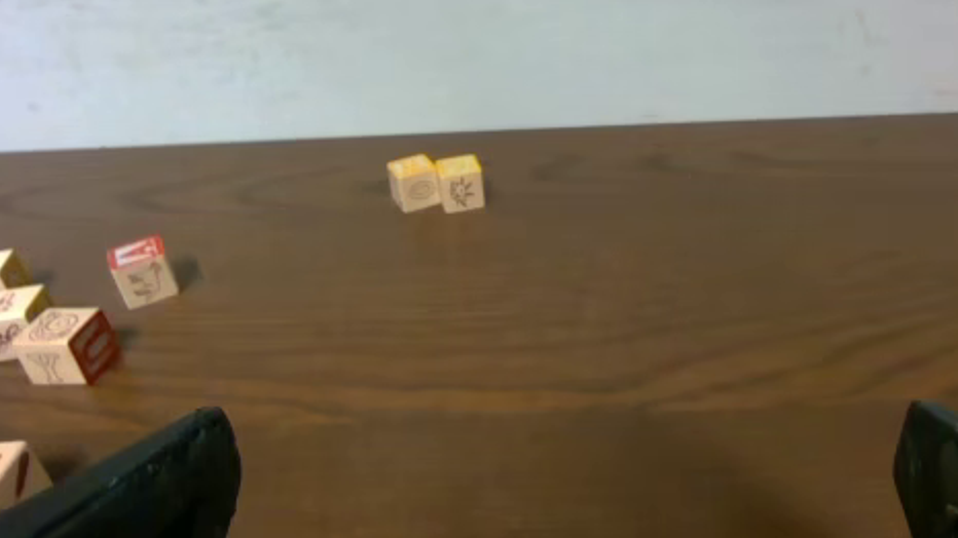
lateral correction for the red-faced cube @ column 138, row 270 ... left
the red-faced cube @ column 138, row 270 along-axis offset from fingertips ... 11.0 inches
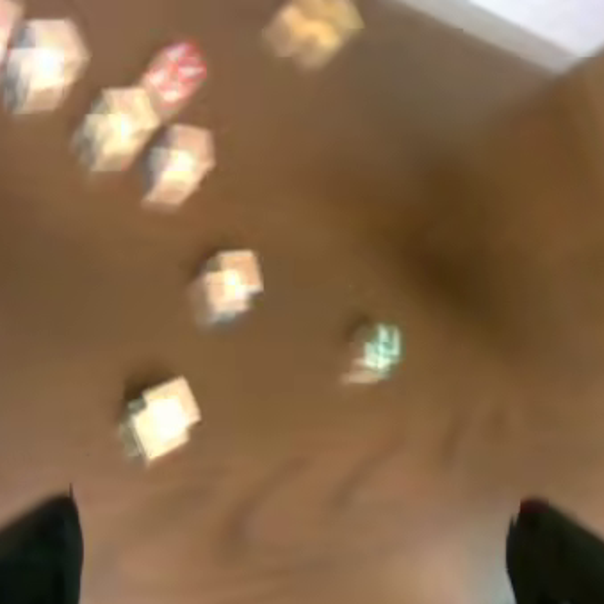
lateral correction for the blue-marked block @ column 227, row 287 ... left
the cream block @ column 159, row 419 along-axis offset from fingertips ... 8.7 inches
